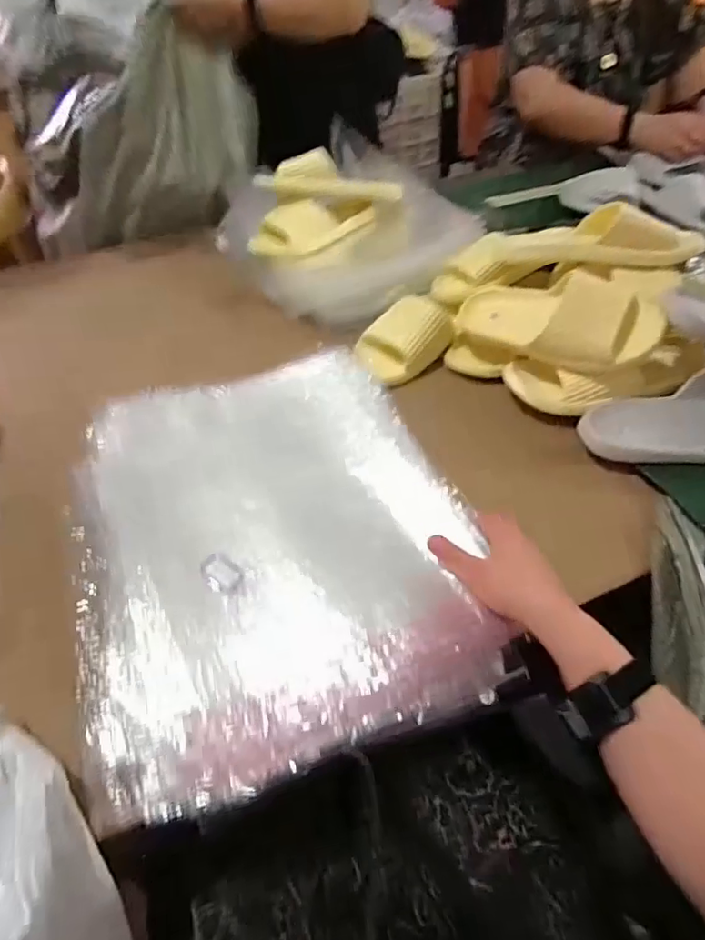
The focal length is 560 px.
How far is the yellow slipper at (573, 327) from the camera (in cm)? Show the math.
Edge pixels: (458, 311), (667, 327)
Actual size parallel to the image plane: about 25.8 cm
Size in the image = sqrt((667 - 458)^2 + (327 - 311)^2) = 210 px
Depth = focal length * actual size / size in the image = 560 * 25.8 / 210 = 68.8 cm
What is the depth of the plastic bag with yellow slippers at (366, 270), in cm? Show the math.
Edge pixels: (269, 299), (405, 165)
Actual size parallel to the image plane: about 31.2 cm
Size in the image = sqrt((405 - 269)^2 + (299 - 165)^2) = 191 px
Depth = focal length * actual size / size in the image = 560 * 31.2 / 191 = 91.5 cm
